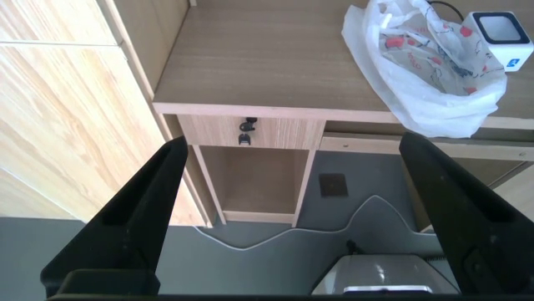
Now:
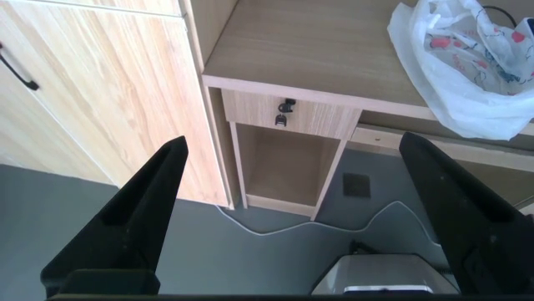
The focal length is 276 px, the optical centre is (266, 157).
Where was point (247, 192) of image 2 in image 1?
[223, 209]
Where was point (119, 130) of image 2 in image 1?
[73, 167]
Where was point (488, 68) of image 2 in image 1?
[442, 64]
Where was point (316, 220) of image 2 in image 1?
[298, 226]
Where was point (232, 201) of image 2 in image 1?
[209, 219]
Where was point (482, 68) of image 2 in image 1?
[437, 64]
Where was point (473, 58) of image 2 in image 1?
[427, 55]
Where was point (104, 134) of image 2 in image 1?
[56, 172]
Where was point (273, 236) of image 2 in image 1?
[255, 249]
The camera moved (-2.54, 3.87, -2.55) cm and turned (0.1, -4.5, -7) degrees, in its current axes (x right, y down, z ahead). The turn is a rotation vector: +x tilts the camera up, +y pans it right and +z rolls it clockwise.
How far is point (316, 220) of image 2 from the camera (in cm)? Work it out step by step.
Match in image 1: (298, 226)
Lens distortion: small
With the camera's turn undone = (298, 226) rotated by (-0.1, 4.5, 7) degrees = (311, 232)
Shift in y = 232 − 220 = 12 px
Pixels from centre = 232 − 157 = 75 px
Depth = (focal length × move down − pixels from centre × move ahead) / shift = (276 × 3.87 − 75 × (-2.55)) / 12 = (1068.12 − (-191.25)) / 12 = 1259.37 / 12 = 104.9 cm
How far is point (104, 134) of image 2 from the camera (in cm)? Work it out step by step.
Match in image 1: (56, 172)
Lens distortion: small
With the camera's turn undone = (56, 172) rotated by (-0.1, 4.5, 7) degrees = (88, 149)
Shift in x = 88 − 104 = -16 px
Pixels from centre = 88 − 266 = -178 px
Depth = (focal length × move right − pixels from centre × move ahead) / shift = (276 × (-2.54) − (-178) × (-2.55)) / (-16) = (-701.04 − 453.9) / (-16) = -1154.94 / (-16) = 72.2 cm
